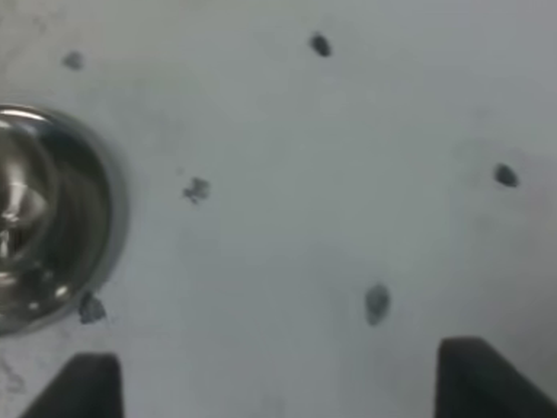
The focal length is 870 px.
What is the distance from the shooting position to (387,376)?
0.33 metres

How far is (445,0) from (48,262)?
19.6cm

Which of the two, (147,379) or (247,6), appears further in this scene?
(247,6)

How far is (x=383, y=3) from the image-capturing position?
14.63 inches

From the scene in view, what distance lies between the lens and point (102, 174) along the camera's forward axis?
342 millimetres

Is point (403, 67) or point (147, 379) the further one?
point (403, 67)

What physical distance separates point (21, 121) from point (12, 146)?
0.104ft

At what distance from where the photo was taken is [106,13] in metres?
0.37

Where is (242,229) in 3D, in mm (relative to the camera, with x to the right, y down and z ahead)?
(-14, 8, 342)

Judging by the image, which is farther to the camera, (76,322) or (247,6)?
(247,6)

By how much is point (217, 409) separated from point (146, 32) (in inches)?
6.18

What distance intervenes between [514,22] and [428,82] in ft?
0.15

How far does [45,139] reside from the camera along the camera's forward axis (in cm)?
34.0

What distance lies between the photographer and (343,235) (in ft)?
1.12

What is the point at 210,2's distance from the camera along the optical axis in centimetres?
37.1

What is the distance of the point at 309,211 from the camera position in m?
0.34

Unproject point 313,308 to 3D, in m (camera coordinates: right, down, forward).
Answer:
(0.013, 0.037, 0.333)

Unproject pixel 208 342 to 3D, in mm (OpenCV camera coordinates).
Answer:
(-26, 50, 329)

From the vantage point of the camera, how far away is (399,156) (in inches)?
13.85

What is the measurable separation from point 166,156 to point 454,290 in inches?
4.85

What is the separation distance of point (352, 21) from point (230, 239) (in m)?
0.11
